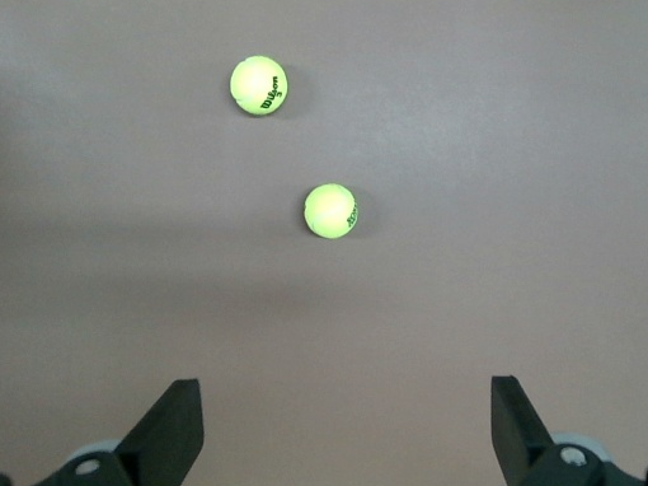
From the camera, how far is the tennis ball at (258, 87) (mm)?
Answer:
~573 millimeters.
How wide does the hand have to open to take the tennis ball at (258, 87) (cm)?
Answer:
~6.6 centimeters.
